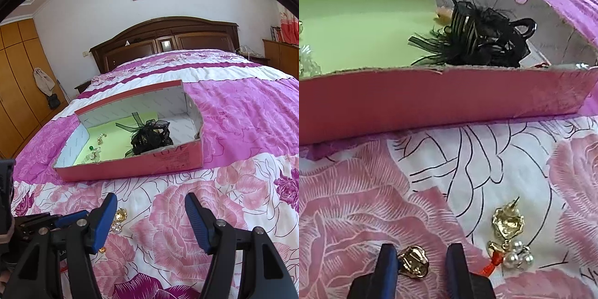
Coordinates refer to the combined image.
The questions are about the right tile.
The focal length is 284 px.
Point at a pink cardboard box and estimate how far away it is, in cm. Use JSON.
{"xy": [378, 108], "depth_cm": 12.7}
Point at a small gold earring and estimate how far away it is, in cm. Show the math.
Pixel: (416, 262)
Edges: (412, 245), (415, 278)
Apparent size = √((415 − 412)² + (278 − 245)²) = 33 px
True size ≈ 1.5 cm
Distance = focal length × true size / apparent size = 284 × 1.5 / 33 = 12.9 cm
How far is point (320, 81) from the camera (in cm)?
10.2
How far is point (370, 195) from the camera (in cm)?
13.2
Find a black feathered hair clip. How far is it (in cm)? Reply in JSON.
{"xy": [480, 29], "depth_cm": 15.7}
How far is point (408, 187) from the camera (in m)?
0.136
